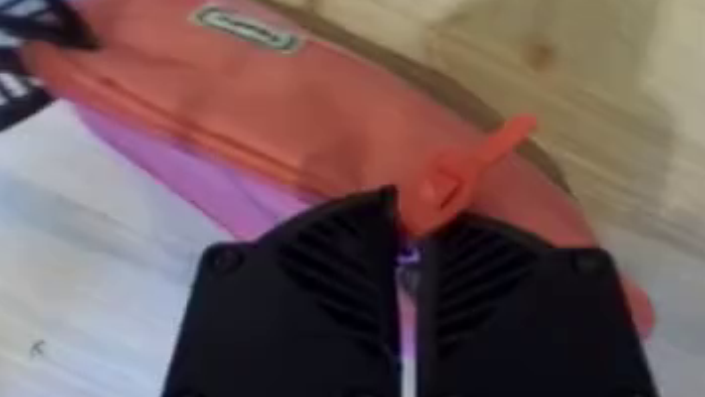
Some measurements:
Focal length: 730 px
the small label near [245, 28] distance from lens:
24.3 centimetres
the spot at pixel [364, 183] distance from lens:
19.9 centimetres
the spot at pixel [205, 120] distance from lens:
21.6 centimetres
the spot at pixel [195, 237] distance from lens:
33.2 centimetres
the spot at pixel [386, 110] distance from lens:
21.1 centimetres
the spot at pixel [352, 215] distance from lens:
17.9 centimetres
